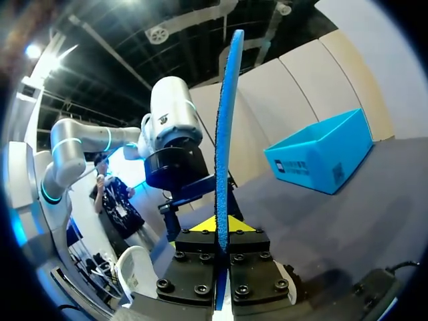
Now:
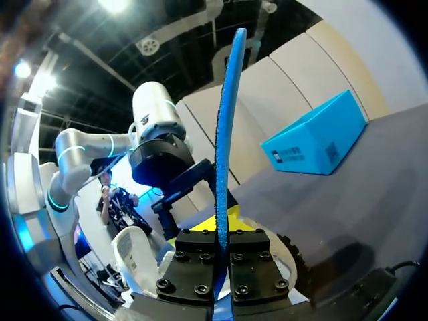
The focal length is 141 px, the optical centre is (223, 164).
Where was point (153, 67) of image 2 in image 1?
[159, 57]
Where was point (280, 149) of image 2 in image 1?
[284, 160]
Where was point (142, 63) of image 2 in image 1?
[149, 52]
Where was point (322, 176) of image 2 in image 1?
[325, 195]
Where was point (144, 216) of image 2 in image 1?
[137, 207]
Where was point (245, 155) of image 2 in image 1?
[243, 155]
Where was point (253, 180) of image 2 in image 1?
[252, 184]
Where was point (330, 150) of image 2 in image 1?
[337, 170]
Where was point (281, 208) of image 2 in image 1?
[281, 222]
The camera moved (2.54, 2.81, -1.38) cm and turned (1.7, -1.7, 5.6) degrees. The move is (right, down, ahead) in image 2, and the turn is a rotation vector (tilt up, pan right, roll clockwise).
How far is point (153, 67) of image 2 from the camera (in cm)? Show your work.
Same point in image 1: (159, 57)
Lens distortion: too large to triangulate
Depth ≈ 329.1 cm
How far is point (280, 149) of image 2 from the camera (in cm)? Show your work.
Same point in image 1: (284, 160)
Lens distortion: small
With the camera's turn undone = (284, 160) rotated by (-1.7, 1.7, -5.6) degrees = (288, 158)
Disparity in y = 158 - 149 = 9 px, too small to triangulate
Depth ≈ 46.1 cm
